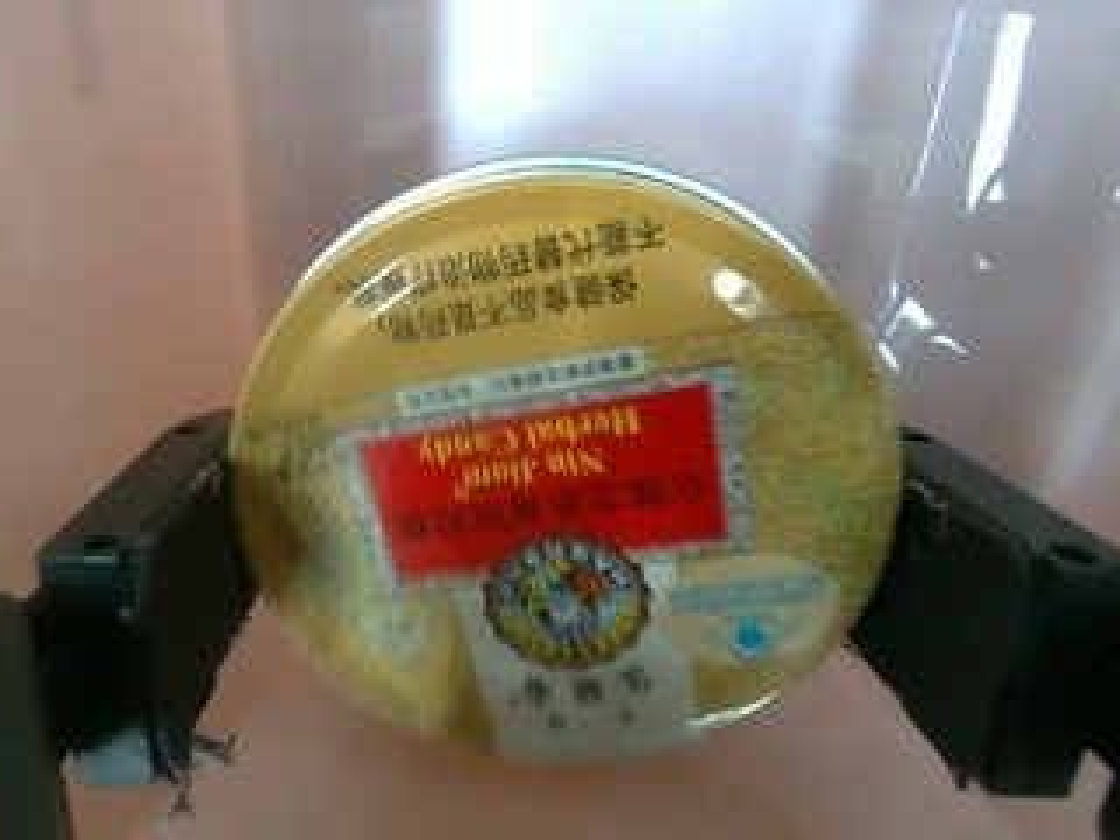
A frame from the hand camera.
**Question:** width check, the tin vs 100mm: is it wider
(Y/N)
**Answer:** N

